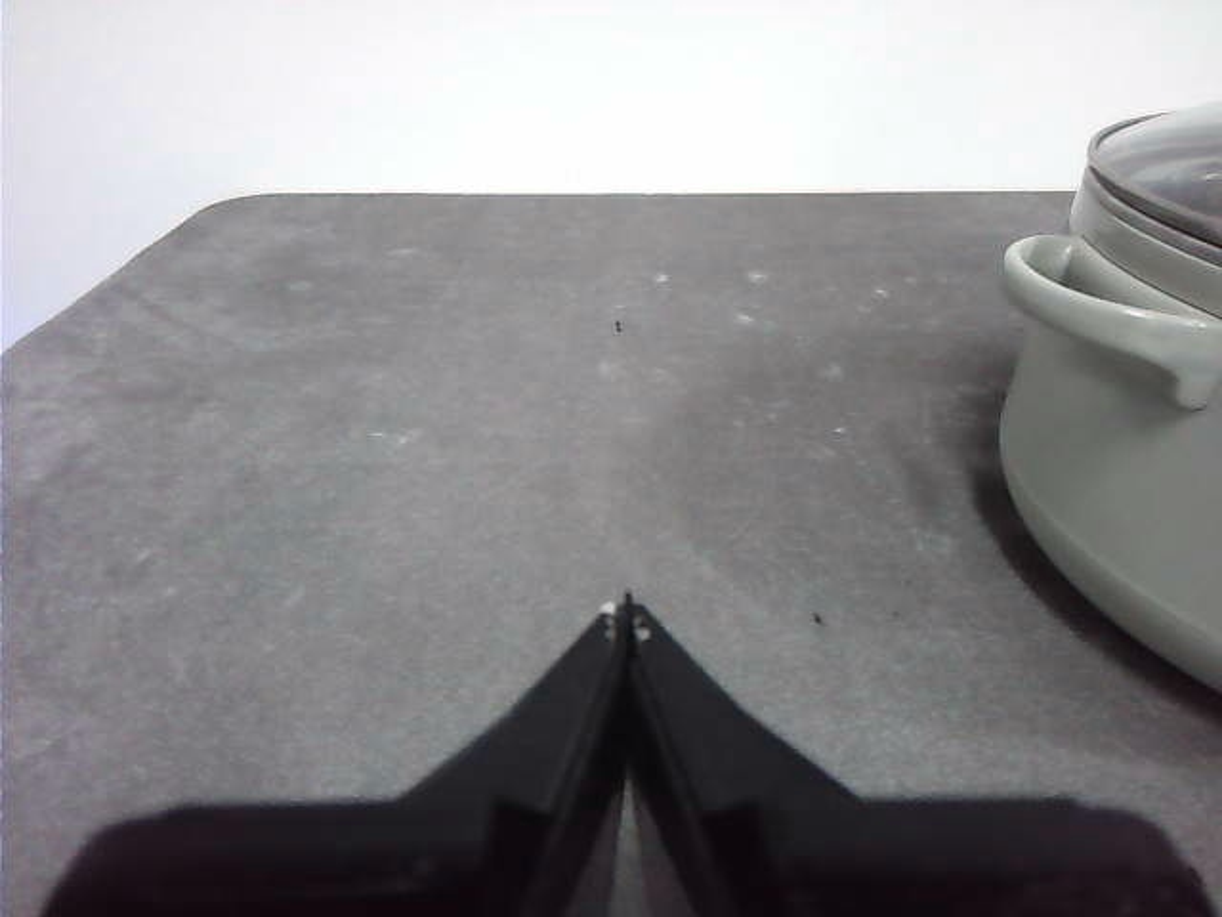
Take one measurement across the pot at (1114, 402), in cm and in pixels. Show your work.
Physical size ≈ 17.5 cm
Opposite edges: (1111, 128), (1111, 616)
Size in the image = 616 − 128 = 488 px
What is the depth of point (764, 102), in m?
0.729
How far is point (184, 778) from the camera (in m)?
0.252
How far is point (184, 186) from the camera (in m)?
0.757
